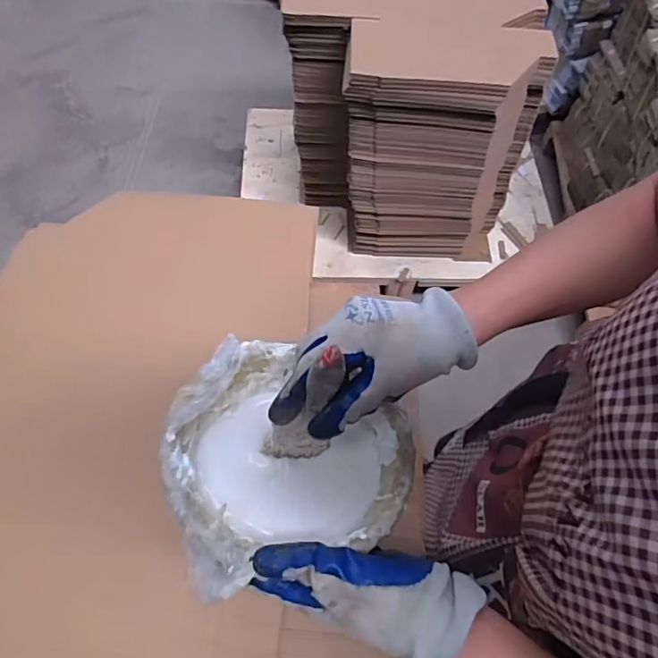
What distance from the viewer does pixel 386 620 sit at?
12.57 inches

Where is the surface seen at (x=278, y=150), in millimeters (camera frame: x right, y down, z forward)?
(-174, -616, 1743)

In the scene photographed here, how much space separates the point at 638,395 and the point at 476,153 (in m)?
1.041

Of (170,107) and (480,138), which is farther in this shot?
(170,107)

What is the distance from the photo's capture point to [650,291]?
0.905ft

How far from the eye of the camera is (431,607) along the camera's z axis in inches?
12.79

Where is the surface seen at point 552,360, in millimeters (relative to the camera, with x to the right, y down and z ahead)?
(257, 37, 583)

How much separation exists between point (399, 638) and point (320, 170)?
133.4 centimetres

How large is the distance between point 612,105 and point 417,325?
1596 mm

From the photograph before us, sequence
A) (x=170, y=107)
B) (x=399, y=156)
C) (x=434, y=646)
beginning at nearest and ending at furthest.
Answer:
1. (x=434, y=646)
2. (x=399, y=156)
3. (x=170, y=107)

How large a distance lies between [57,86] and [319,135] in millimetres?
1376

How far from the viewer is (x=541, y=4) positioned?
1167mm

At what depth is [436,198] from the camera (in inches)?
51.46

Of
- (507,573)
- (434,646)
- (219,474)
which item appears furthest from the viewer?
(507,573)

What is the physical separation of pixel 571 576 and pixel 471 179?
1.116m

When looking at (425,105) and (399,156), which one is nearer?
(425,105)

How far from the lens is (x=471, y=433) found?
0.686 meters

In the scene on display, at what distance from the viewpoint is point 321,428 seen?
36.5 centimetres

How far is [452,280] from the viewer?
154.3 centimetres

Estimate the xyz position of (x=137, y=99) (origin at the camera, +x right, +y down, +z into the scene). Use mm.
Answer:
(-787, -941, 2074)

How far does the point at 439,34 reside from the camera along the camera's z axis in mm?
1149

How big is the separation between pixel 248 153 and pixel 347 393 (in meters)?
1.534

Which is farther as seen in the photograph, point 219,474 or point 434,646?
point 219,474
